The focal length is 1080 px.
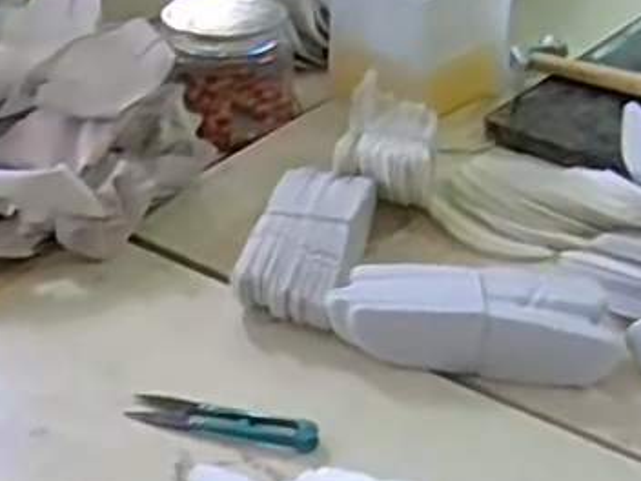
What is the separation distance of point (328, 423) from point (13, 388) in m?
0.170

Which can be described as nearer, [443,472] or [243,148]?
[443,472]

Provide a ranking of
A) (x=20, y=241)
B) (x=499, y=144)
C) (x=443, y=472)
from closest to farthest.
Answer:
(x=443, y=472) → (x=20, y=241) → (x=499, y=144)

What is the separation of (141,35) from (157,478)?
12.65 inches

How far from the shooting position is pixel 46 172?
26.36 inches

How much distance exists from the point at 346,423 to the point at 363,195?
19.0 cm

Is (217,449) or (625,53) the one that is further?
(625,53)

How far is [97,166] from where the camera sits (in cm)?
68.3

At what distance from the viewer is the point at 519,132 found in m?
0.843

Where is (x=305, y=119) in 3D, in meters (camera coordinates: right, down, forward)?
(-0.013, -0.100, 0.890)

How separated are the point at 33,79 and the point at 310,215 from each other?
19.8 cm

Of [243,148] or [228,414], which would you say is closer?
[228,414]

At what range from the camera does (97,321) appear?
638mm

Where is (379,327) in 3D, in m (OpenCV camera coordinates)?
(0.033, 0.048, 0.602)

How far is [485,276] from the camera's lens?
24.94 inches

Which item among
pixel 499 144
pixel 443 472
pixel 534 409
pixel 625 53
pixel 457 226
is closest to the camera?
pixel 443 472

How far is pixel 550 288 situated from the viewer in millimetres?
630

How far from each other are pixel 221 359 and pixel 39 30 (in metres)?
0.272

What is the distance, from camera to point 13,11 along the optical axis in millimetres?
739

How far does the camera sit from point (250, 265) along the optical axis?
63.5cm

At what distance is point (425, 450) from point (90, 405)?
7.04 inches

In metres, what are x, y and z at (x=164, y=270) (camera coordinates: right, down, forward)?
(-0.099, 0.019, 0.687)

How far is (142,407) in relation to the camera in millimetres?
576
